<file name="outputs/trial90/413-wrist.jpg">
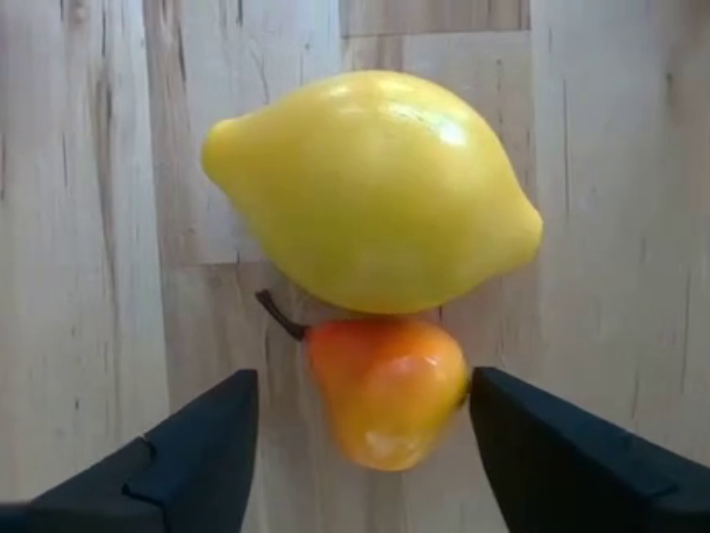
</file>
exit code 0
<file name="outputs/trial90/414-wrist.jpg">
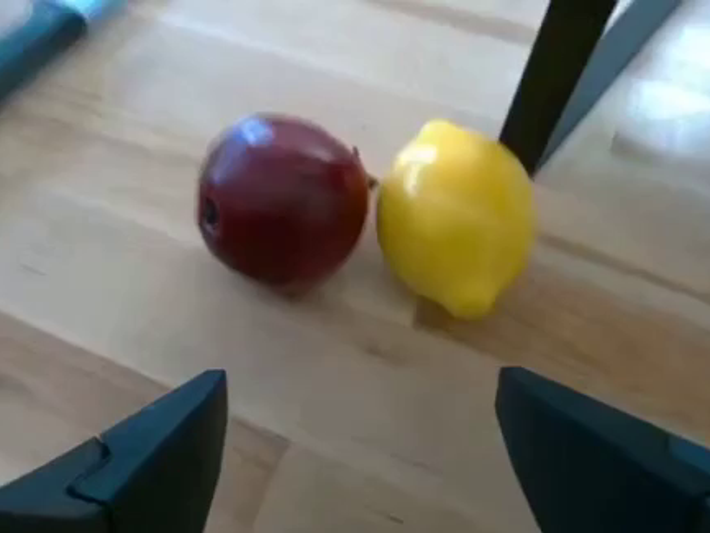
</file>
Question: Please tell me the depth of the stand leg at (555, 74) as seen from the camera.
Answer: ~14.8 cm

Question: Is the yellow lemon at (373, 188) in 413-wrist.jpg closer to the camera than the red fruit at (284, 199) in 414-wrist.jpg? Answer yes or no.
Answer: yes

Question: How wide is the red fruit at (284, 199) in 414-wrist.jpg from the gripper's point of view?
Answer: ~4.6 cm

